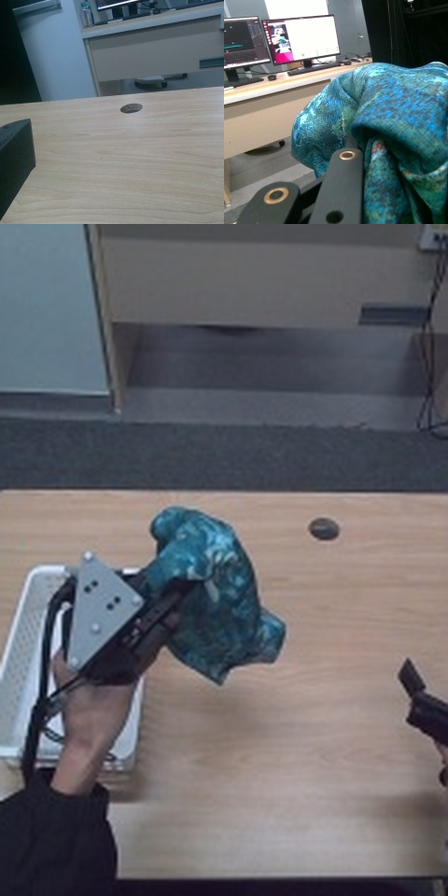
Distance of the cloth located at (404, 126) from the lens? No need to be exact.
Maybe 6 cm.
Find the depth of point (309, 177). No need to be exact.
154 cm or so.
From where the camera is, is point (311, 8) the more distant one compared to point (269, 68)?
yes
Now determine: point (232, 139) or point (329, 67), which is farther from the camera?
The farther one is point (329, 67).
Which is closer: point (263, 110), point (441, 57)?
It looks like point (441, 57) is nearer.
